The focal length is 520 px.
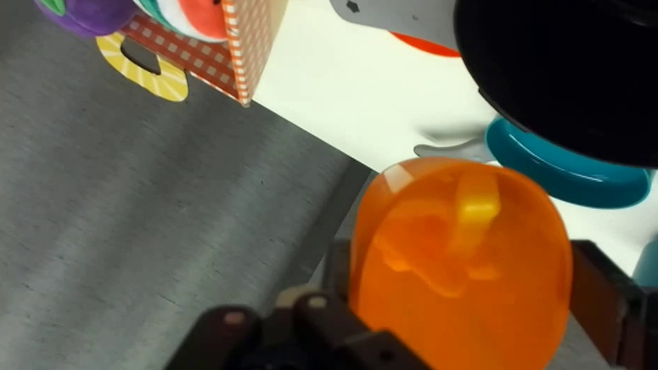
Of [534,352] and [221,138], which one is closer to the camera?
[534,352]

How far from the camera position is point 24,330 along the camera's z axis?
0.93 metres

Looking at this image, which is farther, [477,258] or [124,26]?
[124,26]

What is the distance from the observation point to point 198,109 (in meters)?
1.02

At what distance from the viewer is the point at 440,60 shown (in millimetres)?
367

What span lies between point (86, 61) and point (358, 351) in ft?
3.50

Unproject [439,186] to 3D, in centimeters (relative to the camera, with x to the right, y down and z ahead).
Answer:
(3.8, 0.0, 17.5)

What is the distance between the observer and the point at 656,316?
0.11 meters

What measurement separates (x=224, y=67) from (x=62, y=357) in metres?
0.79

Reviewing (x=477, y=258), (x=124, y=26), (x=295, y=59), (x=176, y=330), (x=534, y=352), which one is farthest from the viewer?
(x=176, y=330)

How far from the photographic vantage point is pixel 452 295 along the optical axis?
0.18 metres

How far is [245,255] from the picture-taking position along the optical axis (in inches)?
38.86

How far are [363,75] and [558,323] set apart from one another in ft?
1.06

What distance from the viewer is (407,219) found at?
18.1 centimetres

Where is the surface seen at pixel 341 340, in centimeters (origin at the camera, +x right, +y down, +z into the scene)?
(0.3, 3.0, 10.0)

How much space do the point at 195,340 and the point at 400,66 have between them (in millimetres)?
331

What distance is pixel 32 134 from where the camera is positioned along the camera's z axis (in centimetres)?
98.7

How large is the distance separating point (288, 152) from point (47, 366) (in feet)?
1.87

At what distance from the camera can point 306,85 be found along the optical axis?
522 mm

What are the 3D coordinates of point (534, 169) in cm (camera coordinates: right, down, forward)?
(16.5, -1.3, 40.6)

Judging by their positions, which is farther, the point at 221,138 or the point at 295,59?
the point at 221,138

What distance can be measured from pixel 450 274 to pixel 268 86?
42.6cm

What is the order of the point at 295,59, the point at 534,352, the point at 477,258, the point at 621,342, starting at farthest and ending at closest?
the point at 295,59, the point at 477,258, the point at 534,352, the point at 621,342
